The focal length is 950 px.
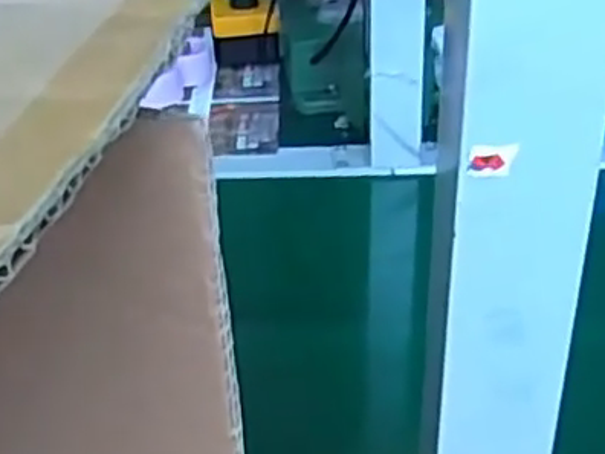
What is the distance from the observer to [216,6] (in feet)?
3.164

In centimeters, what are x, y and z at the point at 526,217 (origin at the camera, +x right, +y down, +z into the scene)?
(6.5, -0.3, 28.4)

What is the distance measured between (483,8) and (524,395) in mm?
136

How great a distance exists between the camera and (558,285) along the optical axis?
299 mm

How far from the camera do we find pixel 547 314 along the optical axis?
0.996 feet

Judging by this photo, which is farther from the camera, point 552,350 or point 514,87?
point 552,350

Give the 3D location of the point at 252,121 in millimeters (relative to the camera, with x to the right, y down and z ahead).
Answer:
(-45, -95, 856)

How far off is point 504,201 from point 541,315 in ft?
0.150

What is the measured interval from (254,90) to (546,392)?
65.6 cm

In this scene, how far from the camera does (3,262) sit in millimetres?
143

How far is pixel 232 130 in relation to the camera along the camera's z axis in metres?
0.844

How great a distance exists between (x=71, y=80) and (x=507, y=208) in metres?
0.146

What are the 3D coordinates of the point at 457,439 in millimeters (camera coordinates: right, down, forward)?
(53, 73, 332)

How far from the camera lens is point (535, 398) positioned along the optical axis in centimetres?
32.2

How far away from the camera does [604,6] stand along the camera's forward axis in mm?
248

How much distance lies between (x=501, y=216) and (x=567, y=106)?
3.7cm

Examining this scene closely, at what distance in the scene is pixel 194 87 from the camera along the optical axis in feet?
2.986

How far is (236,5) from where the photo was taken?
3.148 ft

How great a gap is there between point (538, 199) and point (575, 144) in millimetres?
19
